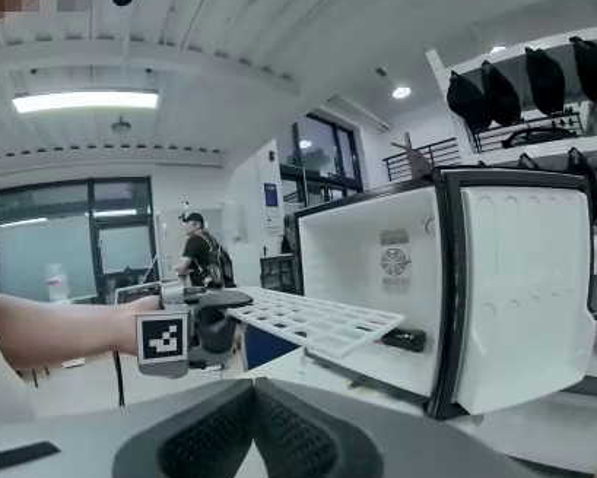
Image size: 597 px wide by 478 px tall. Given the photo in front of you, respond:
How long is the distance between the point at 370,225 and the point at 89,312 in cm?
71.6

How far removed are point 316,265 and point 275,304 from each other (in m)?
0.38

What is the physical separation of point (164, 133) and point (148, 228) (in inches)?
54.98

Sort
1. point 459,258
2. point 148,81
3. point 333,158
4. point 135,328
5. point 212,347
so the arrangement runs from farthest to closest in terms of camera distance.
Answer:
point 333,158
point 148,81
point 459,258
point 212,347
point 135,328

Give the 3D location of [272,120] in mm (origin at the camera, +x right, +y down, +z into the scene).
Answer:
(-273, -1426, 2555)

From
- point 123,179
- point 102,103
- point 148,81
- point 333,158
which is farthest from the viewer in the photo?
point 333,158

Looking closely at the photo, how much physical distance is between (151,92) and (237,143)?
1808 millimetres

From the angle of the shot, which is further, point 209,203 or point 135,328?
point 209,203

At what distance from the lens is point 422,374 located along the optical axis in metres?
0.44

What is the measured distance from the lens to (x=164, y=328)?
0.17m

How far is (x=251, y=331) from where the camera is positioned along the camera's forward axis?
2.973 feet

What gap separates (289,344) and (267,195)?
3.38 m

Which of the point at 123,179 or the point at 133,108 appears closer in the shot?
the point at 133,108

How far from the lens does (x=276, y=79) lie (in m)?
1.99

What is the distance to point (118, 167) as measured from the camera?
2.53 meters

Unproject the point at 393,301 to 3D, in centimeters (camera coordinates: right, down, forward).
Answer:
(29.3, 18.2, 65.0)

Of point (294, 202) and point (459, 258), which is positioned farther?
point (294, 202)

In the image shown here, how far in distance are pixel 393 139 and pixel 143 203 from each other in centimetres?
600.8

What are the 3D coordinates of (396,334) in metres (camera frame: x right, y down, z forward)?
(0.288, 0.261, 0.590)

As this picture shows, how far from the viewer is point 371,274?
0.71 m

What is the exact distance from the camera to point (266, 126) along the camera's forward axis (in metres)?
2.66

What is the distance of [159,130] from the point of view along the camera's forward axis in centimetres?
242.9

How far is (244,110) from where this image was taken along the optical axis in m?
2.46
